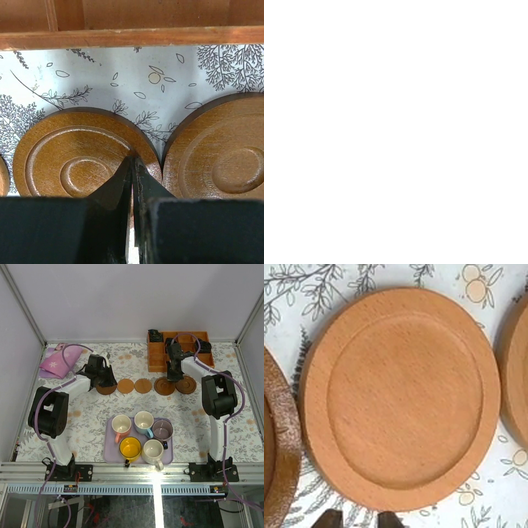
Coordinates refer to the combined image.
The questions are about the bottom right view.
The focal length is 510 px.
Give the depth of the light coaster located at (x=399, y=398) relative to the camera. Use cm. About 20.3 cm.
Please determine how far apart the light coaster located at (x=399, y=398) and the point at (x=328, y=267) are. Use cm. About 5.6 cm.
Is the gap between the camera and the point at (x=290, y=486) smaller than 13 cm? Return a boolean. False
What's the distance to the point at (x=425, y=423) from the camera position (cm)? About 20.9 cm.
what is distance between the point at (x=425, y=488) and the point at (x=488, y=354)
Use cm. About 6.2 cm.
